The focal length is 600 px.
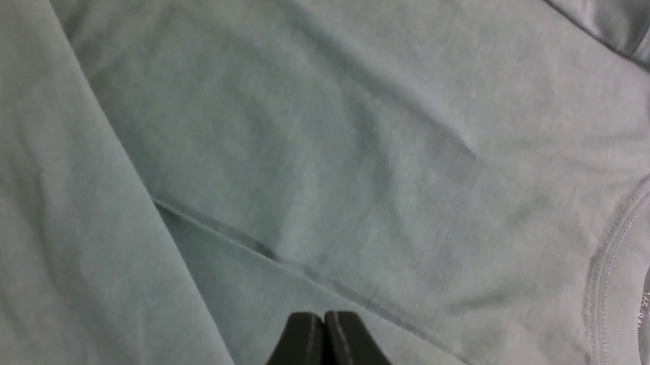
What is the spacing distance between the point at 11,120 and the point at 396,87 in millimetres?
165

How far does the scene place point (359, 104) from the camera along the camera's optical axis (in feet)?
0.90

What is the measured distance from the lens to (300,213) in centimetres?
26.0

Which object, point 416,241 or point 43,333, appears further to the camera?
point 416,241

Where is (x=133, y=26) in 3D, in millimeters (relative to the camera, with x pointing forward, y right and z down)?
(256, -82, -67)

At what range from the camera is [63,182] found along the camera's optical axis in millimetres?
239

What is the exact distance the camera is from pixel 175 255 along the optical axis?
241 millimetres

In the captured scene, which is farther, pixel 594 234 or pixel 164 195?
pixel 594 234

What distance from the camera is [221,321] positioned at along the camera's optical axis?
24.6 centimetres

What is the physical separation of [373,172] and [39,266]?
0.14 m

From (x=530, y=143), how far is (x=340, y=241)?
106 millimetres

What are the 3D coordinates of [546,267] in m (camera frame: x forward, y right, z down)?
(0.282, 0.103, 0.040)

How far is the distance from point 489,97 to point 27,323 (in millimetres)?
224

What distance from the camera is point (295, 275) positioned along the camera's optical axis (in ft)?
0.83

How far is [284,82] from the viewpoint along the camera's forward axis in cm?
26.7

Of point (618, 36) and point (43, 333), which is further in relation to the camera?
point (618, 36)

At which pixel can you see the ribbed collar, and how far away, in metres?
(614, 295), 0.287 metres

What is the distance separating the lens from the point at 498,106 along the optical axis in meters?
0.29
